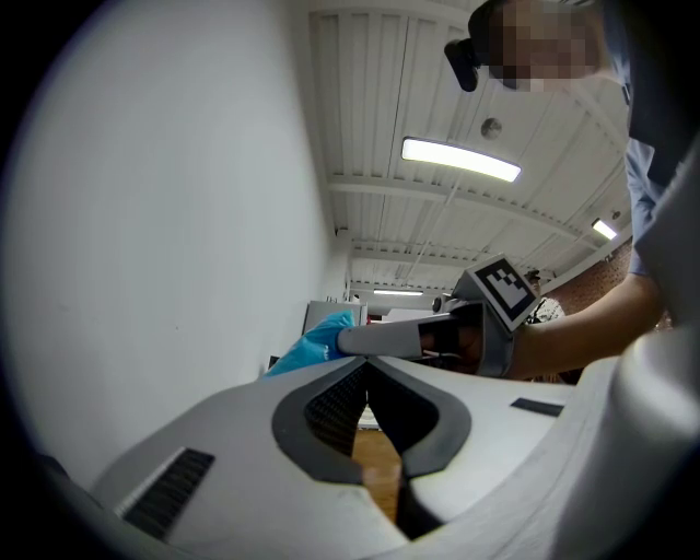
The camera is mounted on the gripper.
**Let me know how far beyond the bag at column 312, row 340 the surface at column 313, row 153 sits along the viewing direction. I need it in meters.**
About 1.03 m

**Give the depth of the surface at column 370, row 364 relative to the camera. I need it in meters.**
About 0.09 m

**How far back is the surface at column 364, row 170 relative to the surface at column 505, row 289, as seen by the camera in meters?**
About 1.55 m

